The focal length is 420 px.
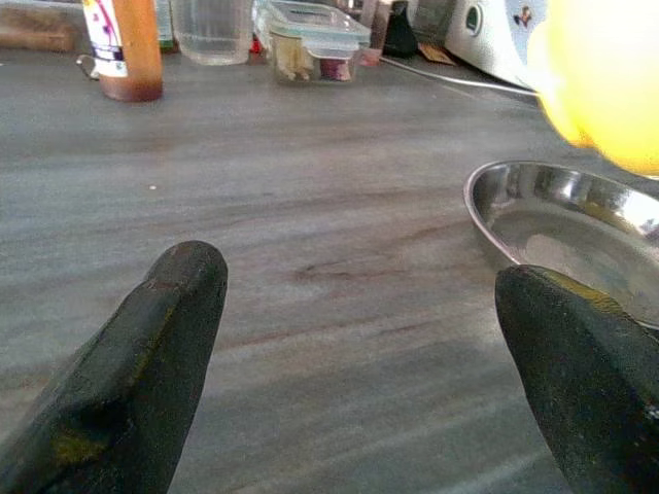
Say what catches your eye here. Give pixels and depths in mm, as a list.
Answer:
- steel plate (561,232): 267 mm

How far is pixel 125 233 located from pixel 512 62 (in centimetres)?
48.1

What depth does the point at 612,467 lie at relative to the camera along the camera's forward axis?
6.2 centimetres

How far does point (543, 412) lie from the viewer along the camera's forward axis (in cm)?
8.1

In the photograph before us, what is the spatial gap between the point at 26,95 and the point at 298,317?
0.309 m

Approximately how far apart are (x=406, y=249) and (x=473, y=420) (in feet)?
0.338

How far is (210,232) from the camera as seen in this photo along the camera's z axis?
22.7 centimetres

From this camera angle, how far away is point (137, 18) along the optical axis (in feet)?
1.042

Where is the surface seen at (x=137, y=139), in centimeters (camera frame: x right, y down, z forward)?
(-14.1, -7.7, 29.9)

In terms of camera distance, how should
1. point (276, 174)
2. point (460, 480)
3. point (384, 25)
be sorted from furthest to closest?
point (384, 25) > point (276, 174) > point (460, 480)

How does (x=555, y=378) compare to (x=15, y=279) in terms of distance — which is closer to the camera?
(x=555, y=378)

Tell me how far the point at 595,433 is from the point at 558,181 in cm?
25.7

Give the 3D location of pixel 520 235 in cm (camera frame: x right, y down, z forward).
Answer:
(11.4, -0.7, 25.3)

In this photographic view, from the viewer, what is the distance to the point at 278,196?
0.265 metres

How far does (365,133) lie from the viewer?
0.367 m

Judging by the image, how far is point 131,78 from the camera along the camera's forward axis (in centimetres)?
33.7

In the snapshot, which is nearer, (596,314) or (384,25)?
(596,314)

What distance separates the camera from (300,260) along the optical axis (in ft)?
0.714
